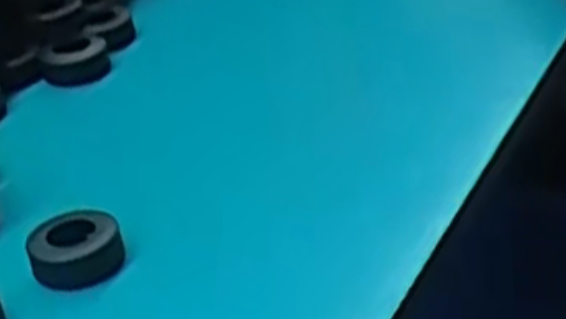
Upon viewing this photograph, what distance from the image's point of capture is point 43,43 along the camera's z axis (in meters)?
0.702

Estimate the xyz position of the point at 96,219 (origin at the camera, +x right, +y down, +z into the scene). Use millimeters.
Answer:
(-80, 26, 466)

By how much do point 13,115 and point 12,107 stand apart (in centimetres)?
1.0

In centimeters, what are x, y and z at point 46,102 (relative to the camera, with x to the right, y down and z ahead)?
(-14.5, -3.5, 67.1)

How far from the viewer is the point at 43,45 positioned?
699mm

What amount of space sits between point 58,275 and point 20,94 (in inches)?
9.64

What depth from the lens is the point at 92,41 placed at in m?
0.674

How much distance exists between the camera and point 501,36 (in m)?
0.757

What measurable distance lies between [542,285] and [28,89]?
1.130 feet

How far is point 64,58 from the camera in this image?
678mm

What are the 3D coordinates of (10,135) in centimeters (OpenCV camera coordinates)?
(-16.2, -1.4, 64.7)

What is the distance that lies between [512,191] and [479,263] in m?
0.052

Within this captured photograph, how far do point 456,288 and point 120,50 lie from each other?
10.37 inches

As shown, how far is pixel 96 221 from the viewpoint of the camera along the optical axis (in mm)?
466

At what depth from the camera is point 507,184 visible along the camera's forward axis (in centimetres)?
68.8

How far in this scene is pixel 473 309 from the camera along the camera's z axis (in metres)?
0.676

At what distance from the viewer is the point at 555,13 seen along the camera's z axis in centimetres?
69.0

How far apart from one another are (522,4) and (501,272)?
177mm
